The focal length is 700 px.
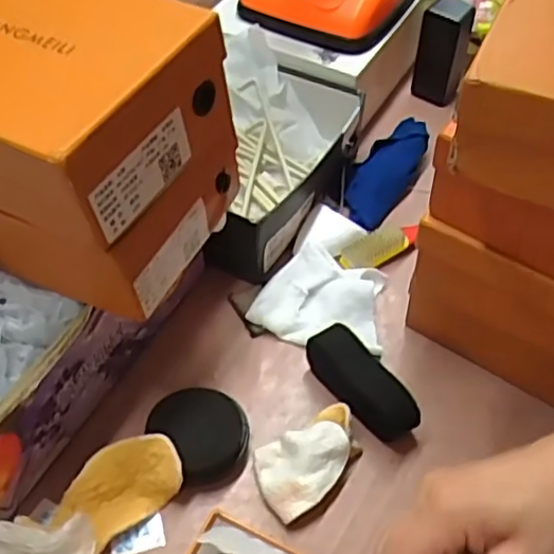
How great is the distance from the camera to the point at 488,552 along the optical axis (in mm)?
319

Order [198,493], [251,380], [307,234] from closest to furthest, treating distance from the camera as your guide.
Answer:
[198,493] → [251,380] → [307,234]

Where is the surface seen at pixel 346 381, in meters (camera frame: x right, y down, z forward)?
(0.066, 0.099, 0.647)

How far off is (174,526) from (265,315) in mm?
232

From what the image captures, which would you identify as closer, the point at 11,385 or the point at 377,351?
the point at 11,385

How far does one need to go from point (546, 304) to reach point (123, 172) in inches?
13.69

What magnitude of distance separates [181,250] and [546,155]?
29.9 cm

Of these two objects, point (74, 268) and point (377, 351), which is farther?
point (377, 351)

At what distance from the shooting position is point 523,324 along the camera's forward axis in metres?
0.596

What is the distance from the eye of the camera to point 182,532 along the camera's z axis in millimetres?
611

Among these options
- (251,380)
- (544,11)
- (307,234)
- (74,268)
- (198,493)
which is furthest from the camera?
(307,234)

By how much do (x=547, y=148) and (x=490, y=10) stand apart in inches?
26.59

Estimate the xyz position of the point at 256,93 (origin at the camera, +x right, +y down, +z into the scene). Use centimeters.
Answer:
(-2.3, -22.3, 87.3)

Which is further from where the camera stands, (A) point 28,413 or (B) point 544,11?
(A) point 28,413

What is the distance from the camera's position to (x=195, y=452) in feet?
1.994

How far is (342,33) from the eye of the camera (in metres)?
0.870

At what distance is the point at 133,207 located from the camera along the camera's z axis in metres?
0.507

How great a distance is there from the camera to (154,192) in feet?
1.704

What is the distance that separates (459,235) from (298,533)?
0.967 feet

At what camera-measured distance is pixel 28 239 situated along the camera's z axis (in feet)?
1.792

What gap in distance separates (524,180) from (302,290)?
326 mm

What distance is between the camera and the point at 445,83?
1059 mm

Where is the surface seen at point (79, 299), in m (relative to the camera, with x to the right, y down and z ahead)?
(-0.163, 0.020, 0.590)
